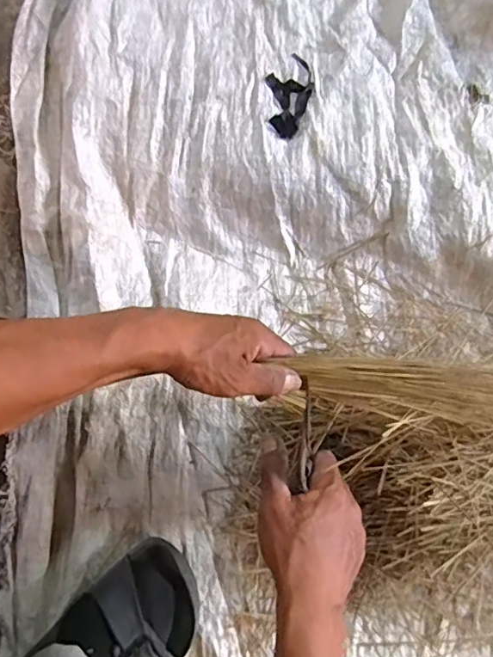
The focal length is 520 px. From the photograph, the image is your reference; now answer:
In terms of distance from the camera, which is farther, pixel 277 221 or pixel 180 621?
pixel 277 221

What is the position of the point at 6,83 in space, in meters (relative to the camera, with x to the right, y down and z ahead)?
(-0.263, -0.269, 0.571)

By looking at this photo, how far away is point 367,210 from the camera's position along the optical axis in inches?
22.81

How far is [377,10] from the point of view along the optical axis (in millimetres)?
608

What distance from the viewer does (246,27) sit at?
597mm

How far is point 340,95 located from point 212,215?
194mm

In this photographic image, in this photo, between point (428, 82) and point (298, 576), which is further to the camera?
point (428, 82)

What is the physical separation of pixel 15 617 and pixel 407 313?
515 millimetres

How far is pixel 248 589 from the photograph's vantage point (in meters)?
0.538

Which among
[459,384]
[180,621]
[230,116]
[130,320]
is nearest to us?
[130,320]

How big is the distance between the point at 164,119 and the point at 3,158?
185mm

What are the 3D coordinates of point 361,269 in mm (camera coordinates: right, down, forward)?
(134, -69, 607)

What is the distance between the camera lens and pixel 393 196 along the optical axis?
1.866ft

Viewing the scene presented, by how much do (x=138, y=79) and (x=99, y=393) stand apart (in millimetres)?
346

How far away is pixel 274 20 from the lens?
1.959 ft

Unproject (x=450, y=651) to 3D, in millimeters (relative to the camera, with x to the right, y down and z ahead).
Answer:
(208, 329, 539)

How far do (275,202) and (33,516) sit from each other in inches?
16.20

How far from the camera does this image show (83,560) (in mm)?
530

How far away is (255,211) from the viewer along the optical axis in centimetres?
58.8

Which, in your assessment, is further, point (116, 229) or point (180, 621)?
point (116, 229)

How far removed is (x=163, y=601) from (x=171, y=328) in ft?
0.986

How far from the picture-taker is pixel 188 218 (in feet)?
1.951

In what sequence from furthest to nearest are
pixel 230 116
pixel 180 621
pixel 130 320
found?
pixel 230 116 > pixel 180 621 > pixel 130 320
